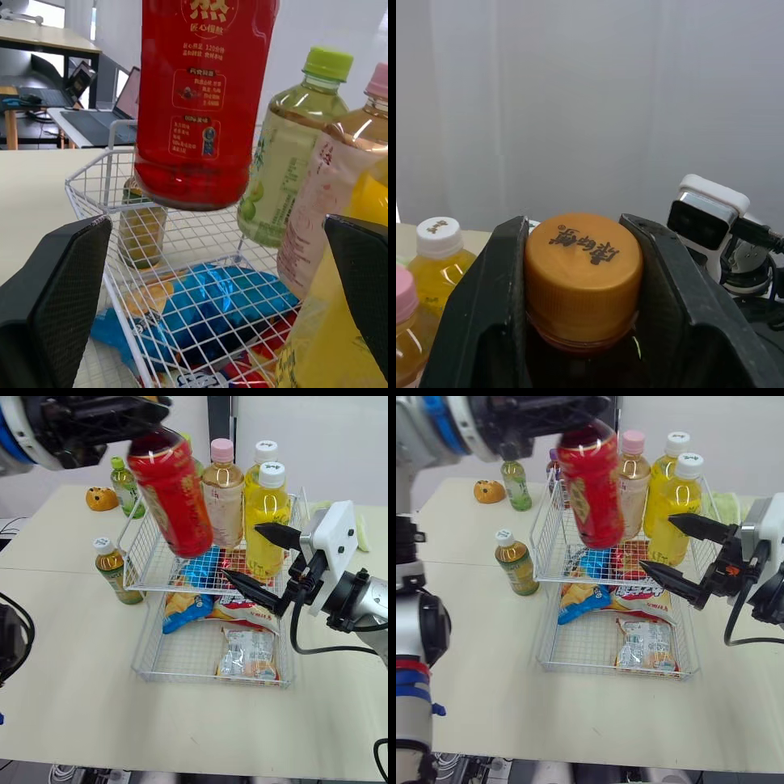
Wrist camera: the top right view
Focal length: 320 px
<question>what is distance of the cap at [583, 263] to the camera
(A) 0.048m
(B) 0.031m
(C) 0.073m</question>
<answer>(C) 0.073m</answer>
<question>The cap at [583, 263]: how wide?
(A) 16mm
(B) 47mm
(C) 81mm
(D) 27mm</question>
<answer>(D) 27mm</answer>
